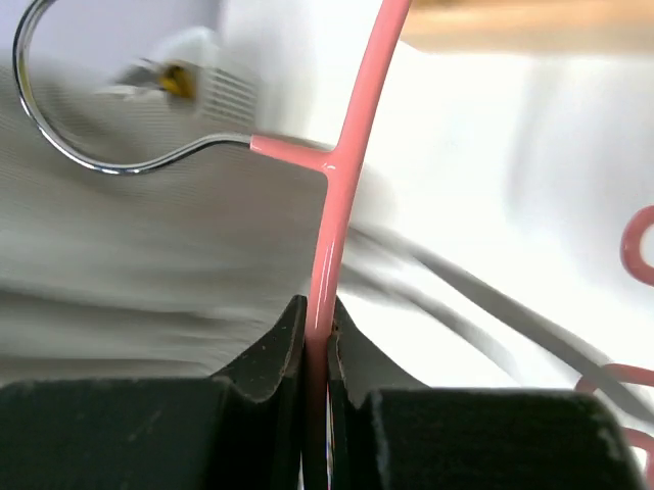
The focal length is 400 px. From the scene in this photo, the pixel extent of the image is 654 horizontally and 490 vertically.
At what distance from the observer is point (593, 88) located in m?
0.26

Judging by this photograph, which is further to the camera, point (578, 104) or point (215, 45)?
point (215, 45)

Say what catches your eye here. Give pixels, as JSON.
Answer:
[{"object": "thin pink wire clothes hanger", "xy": [345, 153]}]

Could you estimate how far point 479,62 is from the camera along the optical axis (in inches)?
13.02

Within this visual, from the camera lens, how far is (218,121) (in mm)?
558

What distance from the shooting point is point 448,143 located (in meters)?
0.35

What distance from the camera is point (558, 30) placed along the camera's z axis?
0.25 meters

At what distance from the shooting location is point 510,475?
1.15 inches

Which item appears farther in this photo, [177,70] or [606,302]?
[177,70]

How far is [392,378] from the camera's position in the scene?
7.7 cm

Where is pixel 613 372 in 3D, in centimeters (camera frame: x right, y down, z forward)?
(17.8, 7.7, 24.5)

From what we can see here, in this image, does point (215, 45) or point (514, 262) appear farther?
point (215, 45)

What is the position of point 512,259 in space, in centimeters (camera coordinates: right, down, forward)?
(14.0, 0.9, 30.2)

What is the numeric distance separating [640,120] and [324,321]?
258 millimetres

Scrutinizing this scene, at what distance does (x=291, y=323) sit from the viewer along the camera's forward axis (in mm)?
112

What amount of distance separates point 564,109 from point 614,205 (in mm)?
76

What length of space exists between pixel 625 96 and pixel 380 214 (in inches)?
8.57
